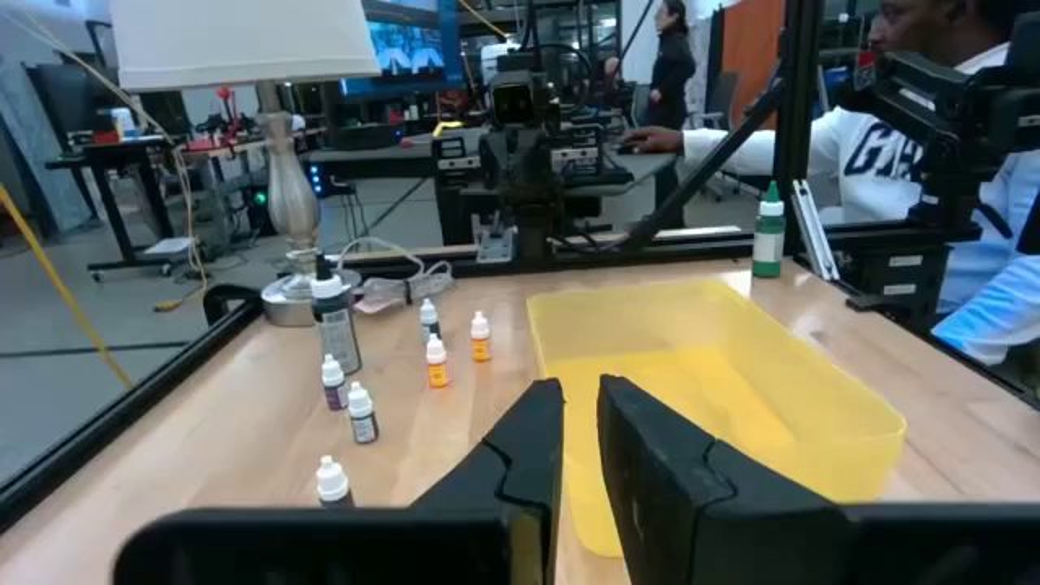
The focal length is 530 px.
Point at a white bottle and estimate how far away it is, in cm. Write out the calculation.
Position in the image: (363, 411)
Edge pixels: (354, 382), (368, 442)
Span in pixels = sqrt((368 - 354)^2 + (442 - 382)^2) = 62 px
True span: about 4.8 cm
Depth = focal length * true span / span in pixels = 530 * 4.8 / 62 = 41.0 cm
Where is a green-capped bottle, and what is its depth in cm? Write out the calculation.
Position in the image: (767, 257)
Edge pixels: (765, 277), (775, 184)
Span in pixels = sqrt((775 - 765)^2 + (277 - 184)^2) = 94 px
True span: about 11.9 cm
Depth = focal length * true span / span in pixels = 530 * 11.9 / 94 = 67.1 cm
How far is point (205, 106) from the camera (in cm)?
386.6
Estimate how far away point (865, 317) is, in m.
0.55
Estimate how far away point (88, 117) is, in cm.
356.9
